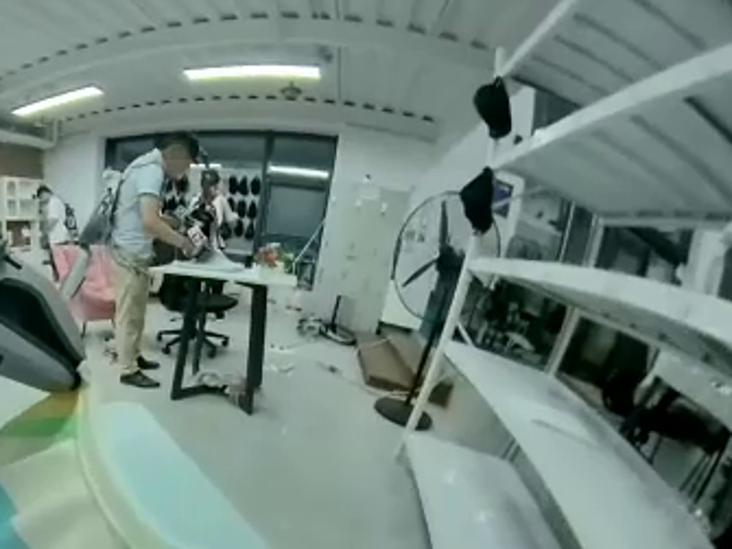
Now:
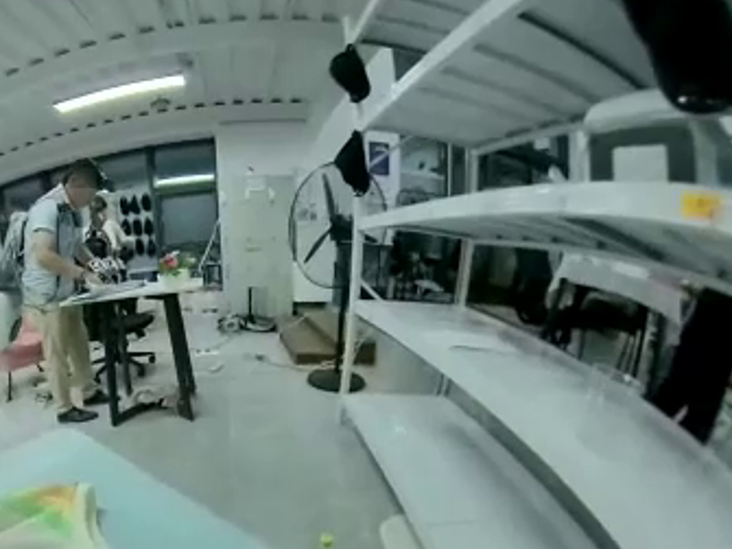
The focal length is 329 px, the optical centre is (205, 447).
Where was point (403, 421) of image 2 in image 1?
[458, 474]
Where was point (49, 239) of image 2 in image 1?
[154, 202]
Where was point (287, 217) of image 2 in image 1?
[395, 235]
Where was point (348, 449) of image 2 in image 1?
[397, 488]
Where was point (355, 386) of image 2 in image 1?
[422, 424]
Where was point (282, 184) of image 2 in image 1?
[397, 200]
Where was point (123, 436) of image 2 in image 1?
[177, 412]
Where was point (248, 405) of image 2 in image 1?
[308, 415]
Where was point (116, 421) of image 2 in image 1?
[176, 395]
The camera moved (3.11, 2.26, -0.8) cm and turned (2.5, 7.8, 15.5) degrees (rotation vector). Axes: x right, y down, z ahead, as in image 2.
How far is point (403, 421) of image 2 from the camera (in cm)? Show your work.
Same point in image 1: (458, 474)
Lens distortion: too large to triangulate
Estimated depth ≈ 135.3 cm
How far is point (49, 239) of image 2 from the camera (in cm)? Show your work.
Same point in image 1: (154, 202)
Lens distortion: too large to triangulate
Estimated depth ≈ 144.9 cm
